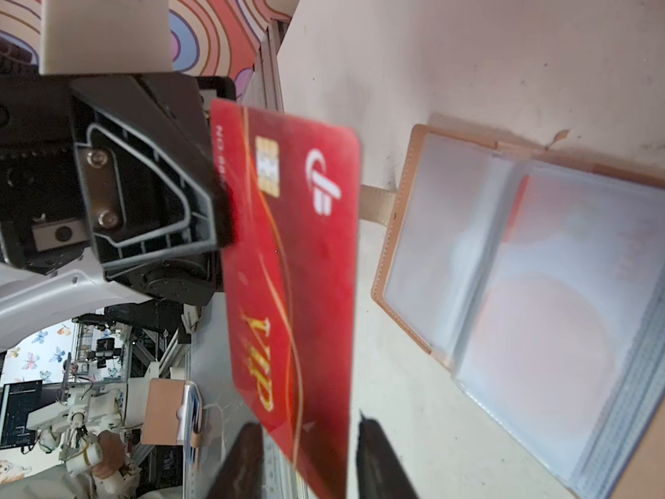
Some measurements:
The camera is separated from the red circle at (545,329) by 15.4 cm.
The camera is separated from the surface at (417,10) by 24.5 cm.
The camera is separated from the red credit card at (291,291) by 8.6 cm.
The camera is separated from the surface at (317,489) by 9.8 cm.
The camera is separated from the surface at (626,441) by 13.5 cm.
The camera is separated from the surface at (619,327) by 13.3 cm.
